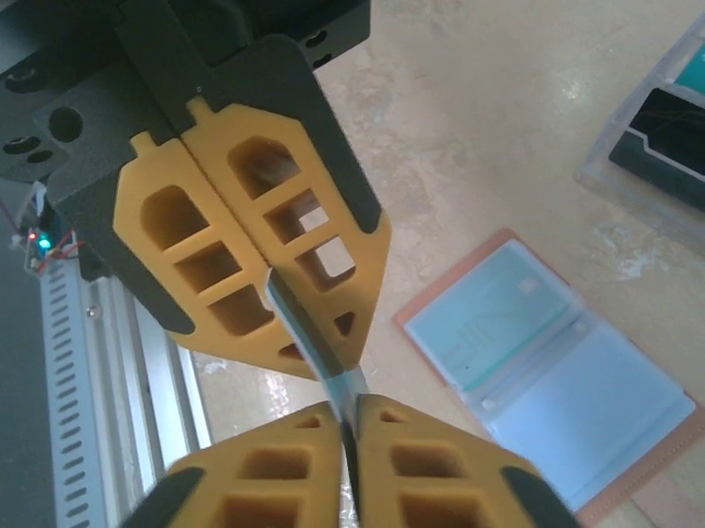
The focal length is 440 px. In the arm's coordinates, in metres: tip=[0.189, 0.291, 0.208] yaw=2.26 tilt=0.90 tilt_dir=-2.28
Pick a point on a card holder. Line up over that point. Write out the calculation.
Card holder: pixel (562, 389)
Going straight down, the gripper lands at: (422, 438)
Error right in the picture ≈ 0.083 m
Error up in the picture ≈ 0.026 m
Picture right, in the arm's axes = (cos(yaw), sin(yaw)) = (cos(2.26), sin(2.26)) = (-0.636, 0.772)
Picture up, in the arm's axes = (-sin(yaw), cos(yaw)) = (-0.772, -0.636)
Move = error right · picture right + error up · picture up = 0.083 · (-0.636, 0.772) + 0.026 · (-0.772, -0.636) = (-0.073, 0.048) m
Target = tip + move = (0.189, 0.291) + (-0.073, 0.048) = (0.116, 0.339) m
Distance to move = √((-0.073)² + 0.048²) = 0.087 m
Lined up already (within 0.02 m)? 0.087 ≥ 0.02, so no
